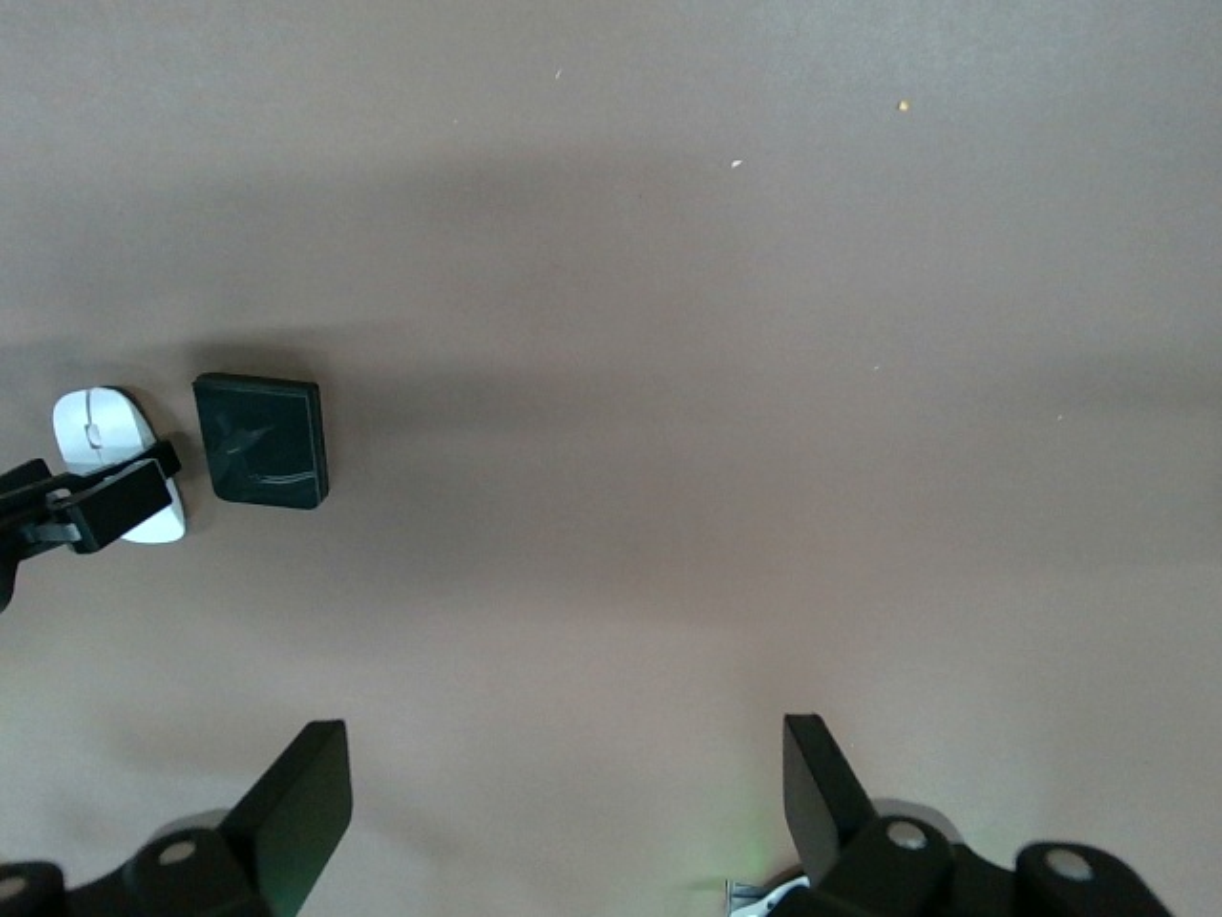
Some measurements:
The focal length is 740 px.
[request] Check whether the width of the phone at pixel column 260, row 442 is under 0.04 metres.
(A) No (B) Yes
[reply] (A) No
